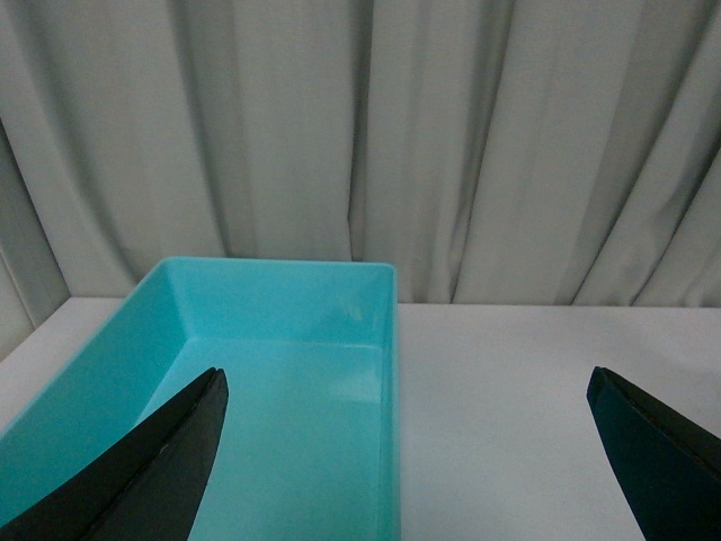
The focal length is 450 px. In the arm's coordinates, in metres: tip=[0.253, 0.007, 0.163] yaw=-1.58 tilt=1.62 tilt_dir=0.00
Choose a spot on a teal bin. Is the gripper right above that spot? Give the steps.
Teal bin: at (281, 372)
Where the gripper would land: below the picture
Gap right in the picture: about -0.086 m
Gap up in the picture: about 0.284 m
Picture right, in the arm's axes = (cos(yaw), sin(yaw)) = (cos(-1.58), sin(-1.58)) = (-0.009, -1.000)
Picture up, in the arm's axes = (-sin(yaw), cos(yaw)) = (1.000, -0.009)
Move = gap right * picture right + gap up * picture up = -0.086 * (-0.009, -1.000) + 0.284 * (1.000, -0.009) = (0.285, 0.083) m
Target = tip + move = (0.253, 0.007) + (0.285, 0.083) = (0.538, 0.090) m
Distance to move = sqrt(0.285^2 + 0.083^2) = 0.297 m
Lined up (within 0.02 m)? 0.297 >= 0.02, so no
